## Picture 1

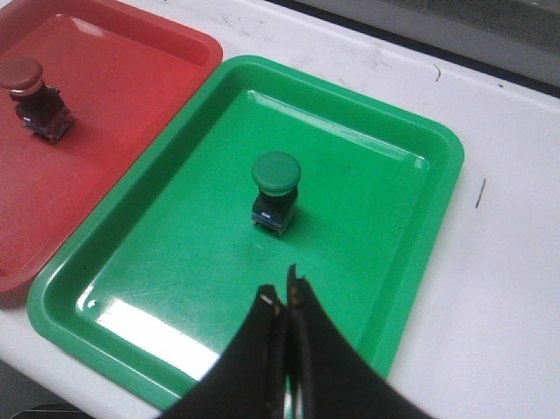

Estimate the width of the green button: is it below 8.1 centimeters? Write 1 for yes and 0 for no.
1
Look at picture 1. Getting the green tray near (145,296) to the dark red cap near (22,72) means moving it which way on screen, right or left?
left
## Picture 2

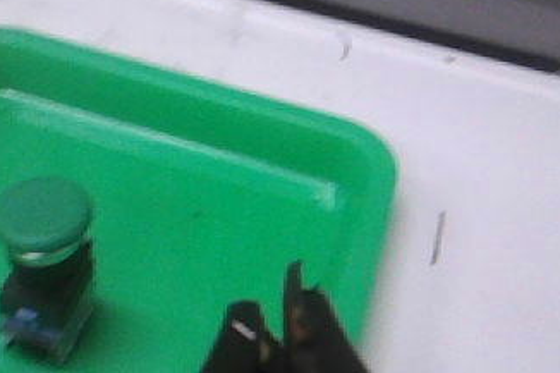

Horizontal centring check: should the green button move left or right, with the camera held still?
right
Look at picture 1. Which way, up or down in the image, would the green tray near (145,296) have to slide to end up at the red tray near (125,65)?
up
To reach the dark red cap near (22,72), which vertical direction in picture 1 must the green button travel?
up
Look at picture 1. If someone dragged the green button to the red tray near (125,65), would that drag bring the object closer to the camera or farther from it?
farther
